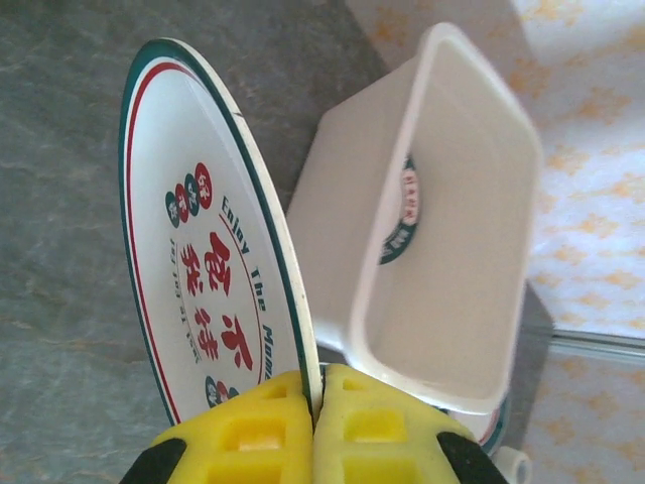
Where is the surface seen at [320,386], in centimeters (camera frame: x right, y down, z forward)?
(0.1, 2.9, 8.0)

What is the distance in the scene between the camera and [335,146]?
427 millimetres

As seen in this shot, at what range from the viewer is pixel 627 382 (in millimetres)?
774

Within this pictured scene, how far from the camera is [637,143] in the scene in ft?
1.624

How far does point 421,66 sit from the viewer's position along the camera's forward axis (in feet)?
1.100

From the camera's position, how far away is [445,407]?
0.336m

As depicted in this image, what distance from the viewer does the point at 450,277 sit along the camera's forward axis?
19.02 inches

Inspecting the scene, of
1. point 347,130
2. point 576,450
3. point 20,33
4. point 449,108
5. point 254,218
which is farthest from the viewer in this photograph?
point 576,450

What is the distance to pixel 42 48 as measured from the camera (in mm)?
320

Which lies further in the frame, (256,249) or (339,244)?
(339,244)

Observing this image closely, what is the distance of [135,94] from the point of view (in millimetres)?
152

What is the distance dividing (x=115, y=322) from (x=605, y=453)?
0.861 m

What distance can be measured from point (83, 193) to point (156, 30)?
17.3cm

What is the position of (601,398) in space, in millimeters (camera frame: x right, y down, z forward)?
(566, 311, 784)

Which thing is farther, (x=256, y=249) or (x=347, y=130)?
(x=347, y=130)

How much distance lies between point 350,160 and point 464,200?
8.19 inches

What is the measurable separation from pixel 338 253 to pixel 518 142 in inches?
11.32

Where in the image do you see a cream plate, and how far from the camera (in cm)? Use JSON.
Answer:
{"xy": [203, 273], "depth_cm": 16.1}
